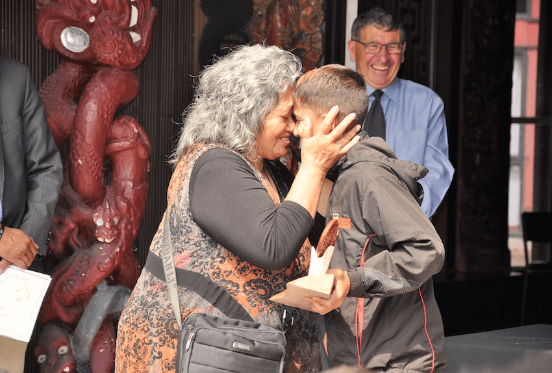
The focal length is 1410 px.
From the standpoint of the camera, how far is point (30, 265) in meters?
5.90

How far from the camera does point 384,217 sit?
136 inches

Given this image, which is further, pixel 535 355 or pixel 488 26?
pixel 488 26

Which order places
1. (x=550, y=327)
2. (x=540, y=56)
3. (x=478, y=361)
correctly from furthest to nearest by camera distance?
(x=540, y=56), (x=550, y=327), (x=478, y=361)

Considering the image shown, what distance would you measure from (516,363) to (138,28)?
11.0 feet

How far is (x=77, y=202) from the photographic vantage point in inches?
275

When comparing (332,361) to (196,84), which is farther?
(196,84)

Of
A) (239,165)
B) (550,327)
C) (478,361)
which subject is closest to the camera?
(239,165)

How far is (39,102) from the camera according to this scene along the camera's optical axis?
6191 mm

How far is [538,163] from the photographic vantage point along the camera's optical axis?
1351cm

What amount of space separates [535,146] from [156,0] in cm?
680

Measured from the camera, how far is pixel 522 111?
46.6 feet

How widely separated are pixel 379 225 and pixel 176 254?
1.95ft

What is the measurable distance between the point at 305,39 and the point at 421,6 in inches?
73.5

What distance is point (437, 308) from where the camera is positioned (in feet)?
12.6

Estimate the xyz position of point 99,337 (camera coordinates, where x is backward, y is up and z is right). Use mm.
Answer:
(-6973, -748, -874)

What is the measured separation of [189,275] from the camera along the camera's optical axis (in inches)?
147

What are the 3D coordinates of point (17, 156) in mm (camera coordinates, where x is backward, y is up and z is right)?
(-5914, 125, -1085)

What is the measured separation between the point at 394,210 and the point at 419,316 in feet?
1.12

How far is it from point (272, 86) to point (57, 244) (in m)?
3.15

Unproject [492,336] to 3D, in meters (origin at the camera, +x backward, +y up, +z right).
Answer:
(-5.46, -0.58, 0.84)

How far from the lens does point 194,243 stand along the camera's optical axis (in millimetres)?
3750

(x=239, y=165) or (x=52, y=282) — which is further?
(x=52, y=282)
